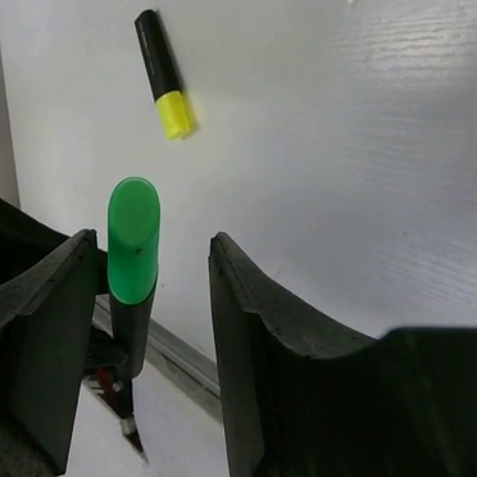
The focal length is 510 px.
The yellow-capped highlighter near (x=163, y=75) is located 262 mm from the end effector's fingertips.
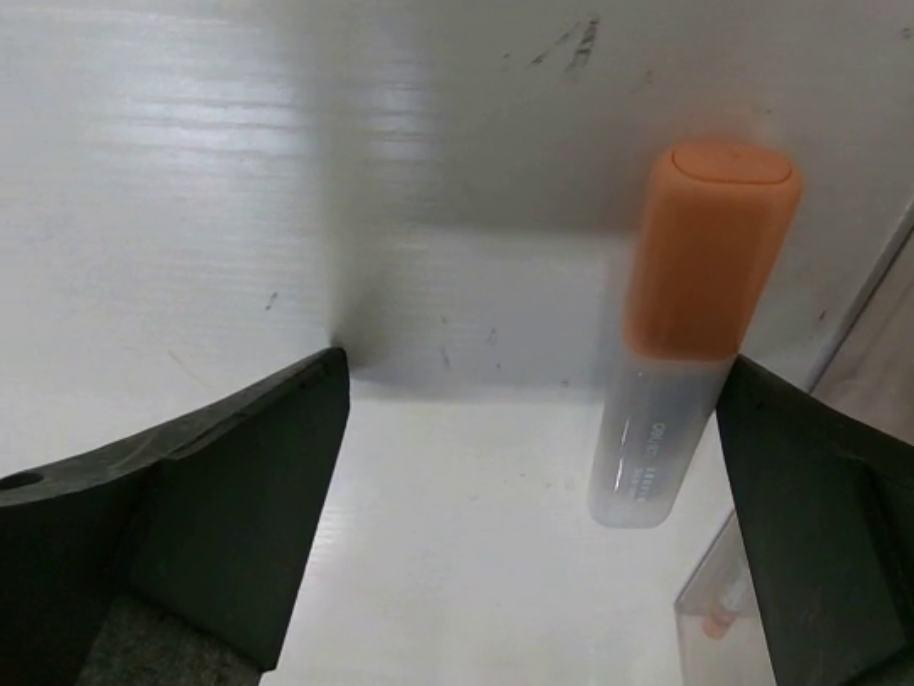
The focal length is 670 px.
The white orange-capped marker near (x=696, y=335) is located 43 mm from the end effector's fingertips.
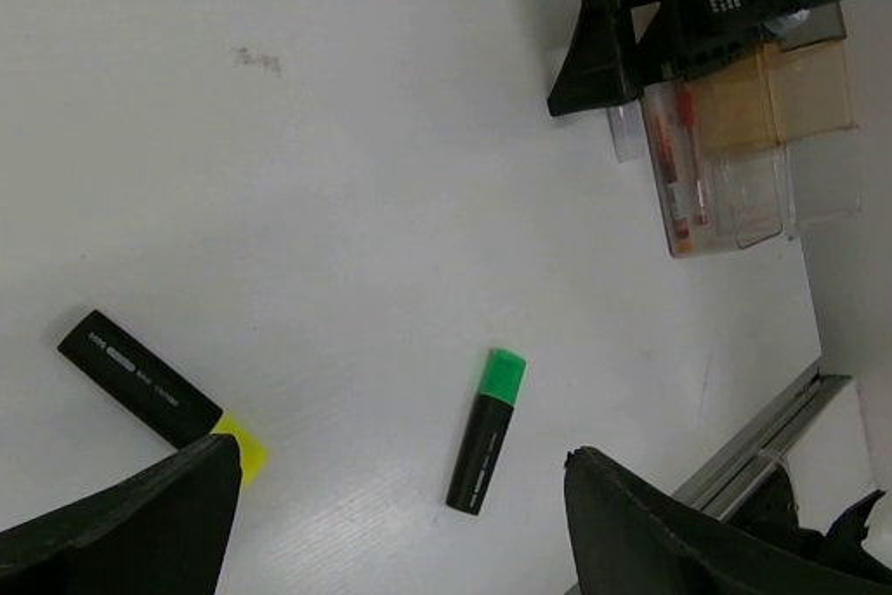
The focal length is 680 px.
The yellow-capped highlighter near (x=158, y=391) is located 190 mm from the end effector's fingertips.
